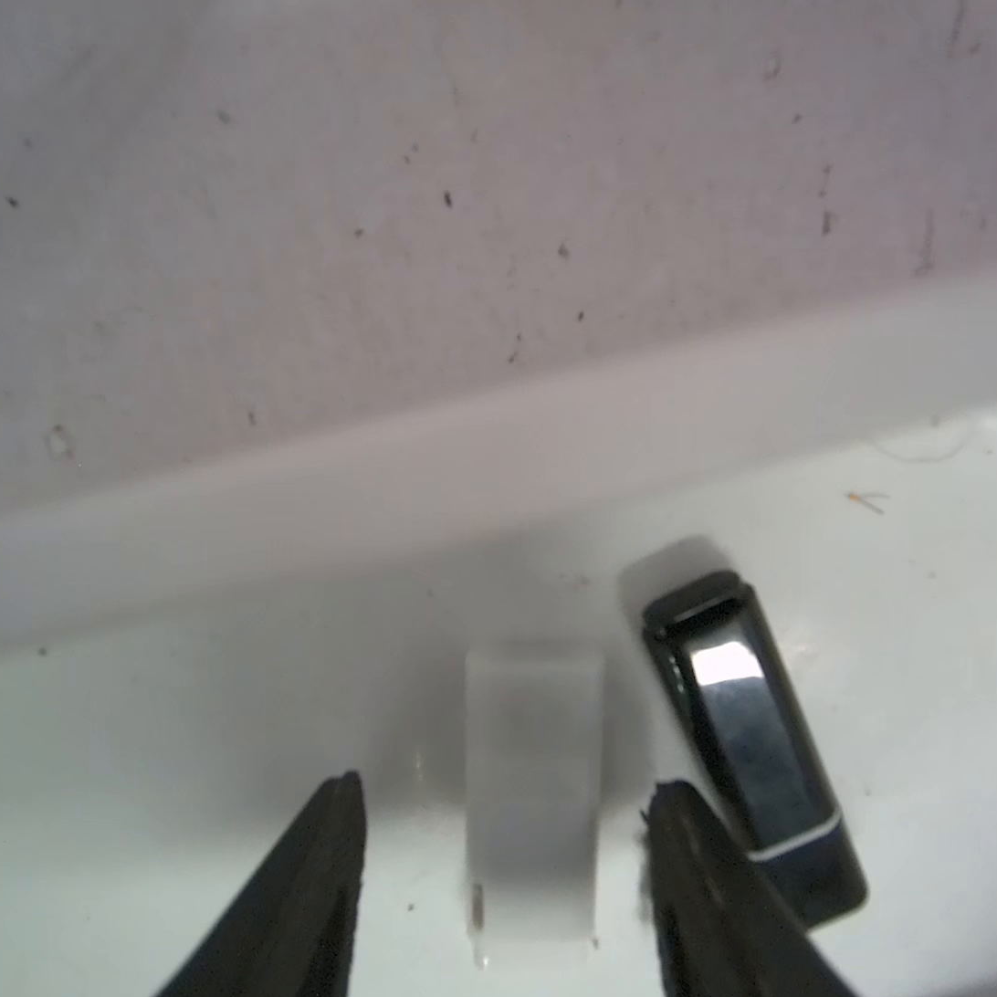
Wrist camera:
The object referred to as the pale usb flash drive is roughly 49 mm long.
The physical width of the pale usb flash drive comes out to 21 mm.
